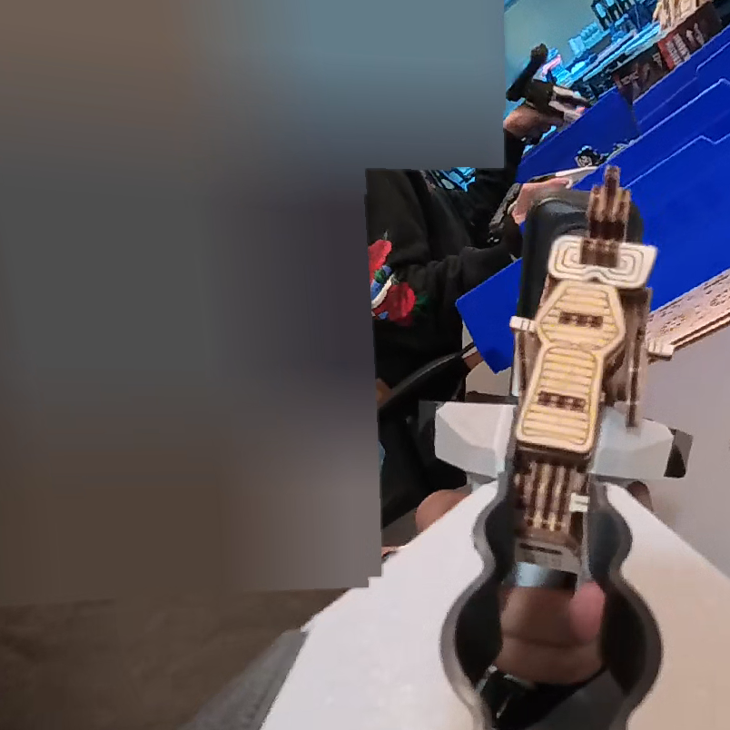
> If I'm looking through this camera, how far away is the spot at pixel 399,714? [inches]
3.0in.
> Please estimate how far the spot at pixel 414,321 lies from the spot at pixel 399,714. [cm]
121.4cm.
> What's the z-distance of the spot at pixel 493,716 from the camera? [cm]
25.9cm.
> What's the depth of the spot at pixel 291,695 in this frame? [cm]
8.2cm.
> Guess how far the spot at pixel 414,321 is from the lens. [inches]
50.5in.
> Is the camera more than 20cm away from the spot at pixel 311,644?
No.
